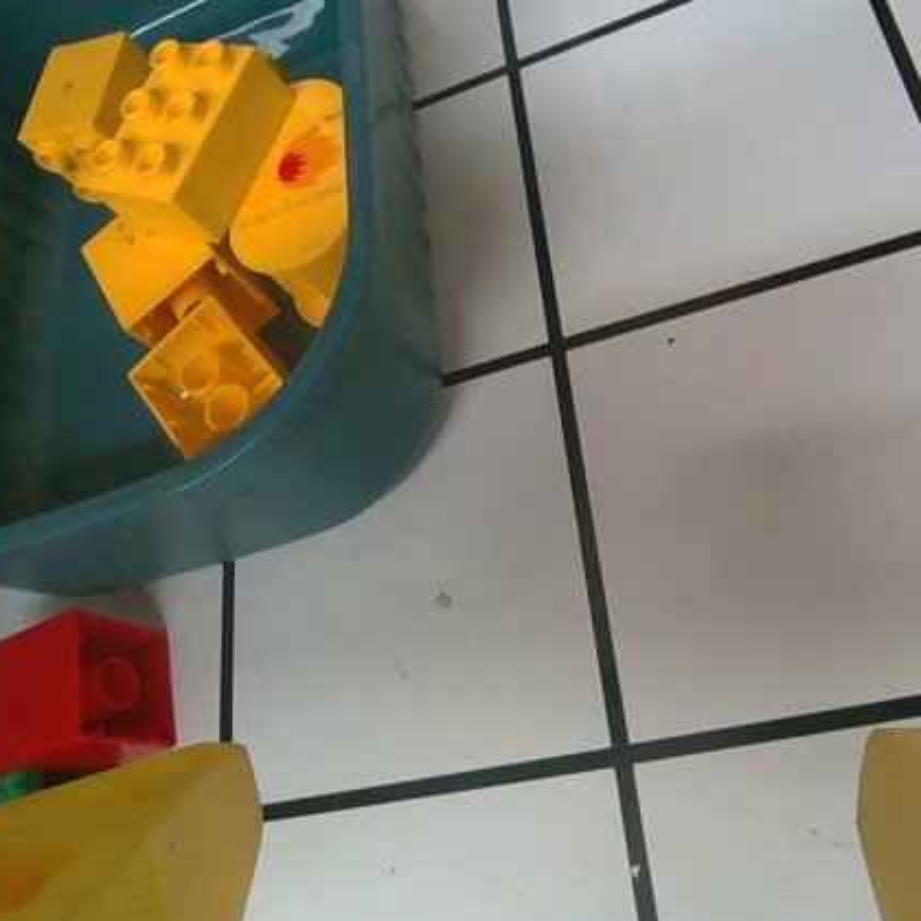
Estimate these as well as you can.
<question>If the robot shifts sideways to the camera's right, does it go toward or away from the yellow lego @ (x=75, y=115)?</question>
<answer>away from</answer>
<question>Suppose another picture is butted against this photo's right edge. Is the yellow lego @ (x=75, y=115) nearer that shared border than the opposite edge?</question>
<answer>no</answer>
